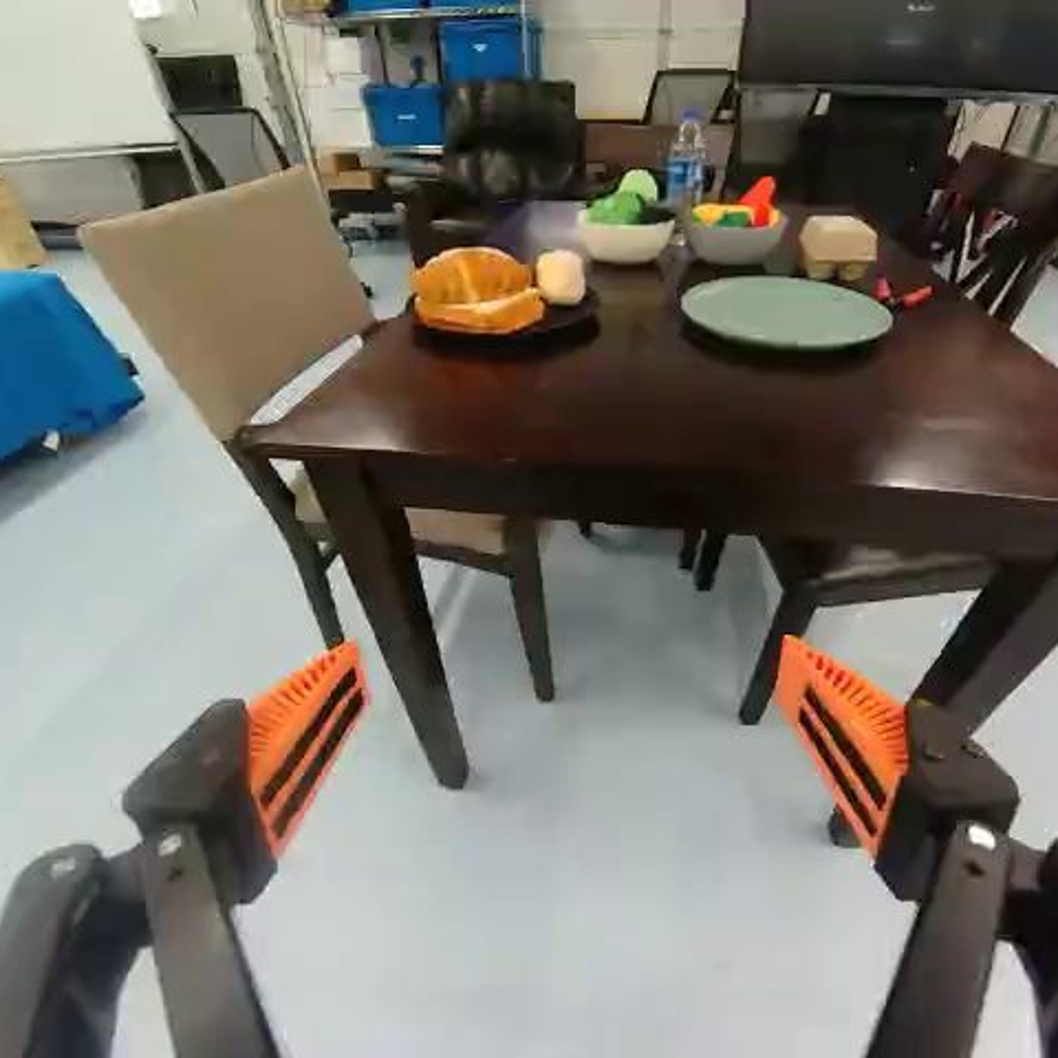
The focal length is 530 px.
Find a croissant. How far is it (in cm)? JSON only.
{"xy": [470, 276], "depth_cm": 59.2}
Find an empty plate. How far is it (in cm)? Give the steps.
Pixel: (787, 314)
Endpoints: (684, 314), (891, 314)
Apparent span = 891 - 684 = 207 px
Physical span ≈ 25.5 cm
Depth = focal length × physical span / apparent span = 530 × 25.5 / 207 = 65.3 cm
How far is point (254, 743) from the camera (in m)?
0.125
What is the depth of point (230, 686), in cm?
108.5
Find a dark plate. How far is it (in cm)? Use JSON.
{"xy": [569, 322], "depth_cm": 63.4}
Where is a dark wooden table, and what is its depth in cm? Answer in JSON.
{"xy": [730, 433], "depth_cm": 46.8}
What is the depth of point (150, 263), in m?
0.626
